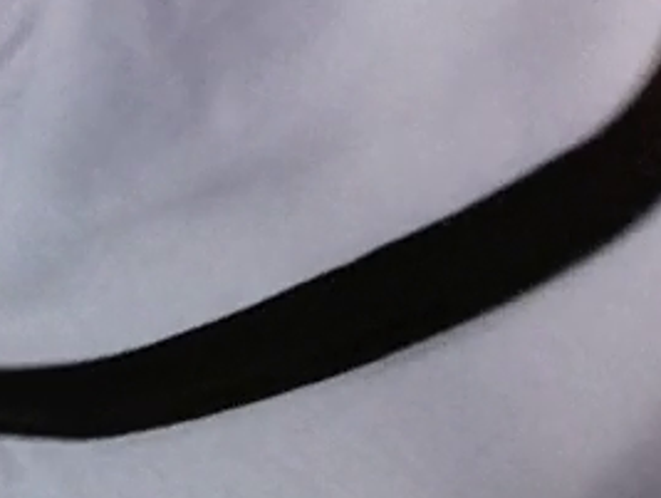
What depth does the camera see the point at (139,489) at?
Roughly 10.7 centimeters.
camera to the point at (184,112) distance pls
Roughly 9.9 centimeters.
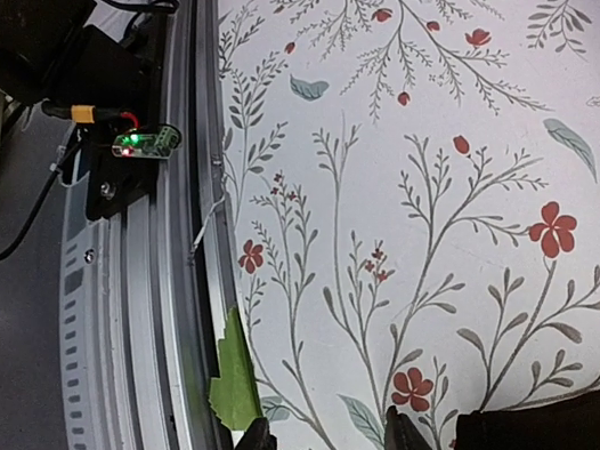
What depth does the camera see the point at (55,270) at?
Roughly 27.1 centimeters.
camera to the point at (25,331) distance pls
Roughly 27.8 centimeters.
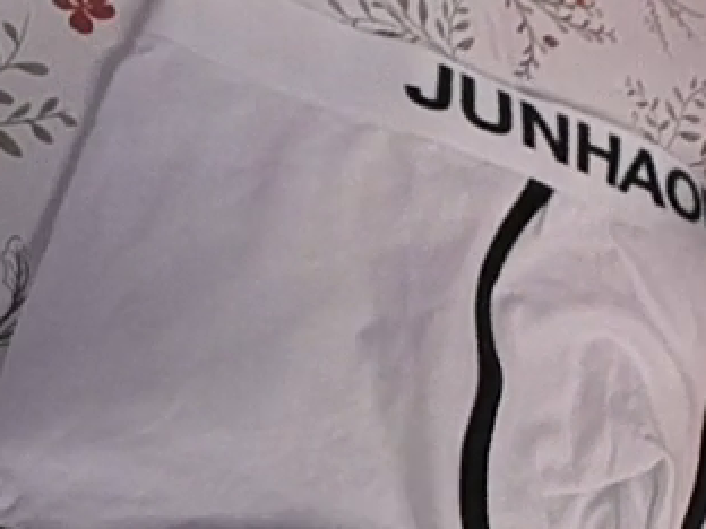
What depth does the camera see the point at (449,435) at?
Roughly 21.5 centimeters.
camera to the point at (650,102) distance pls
Roughly 27.1 centimeters.
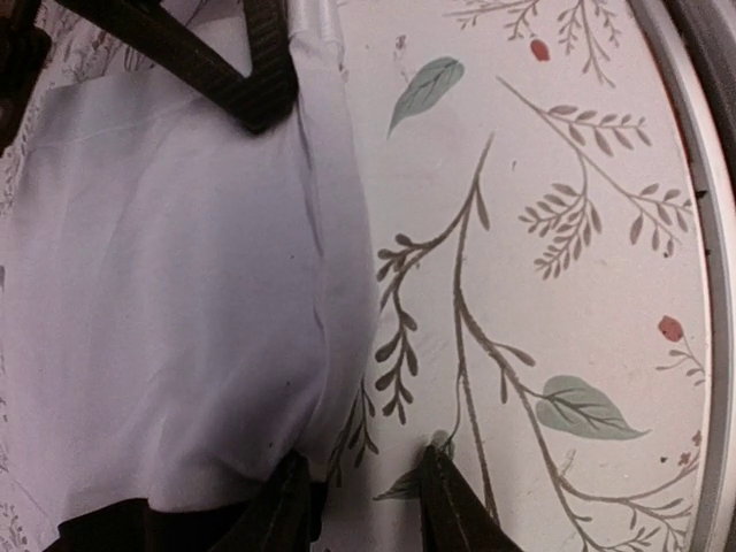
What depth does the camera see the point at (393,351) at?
Roughly 10.1 centimeters.
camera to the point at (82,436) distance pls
Roughly 11.3 centimeters.
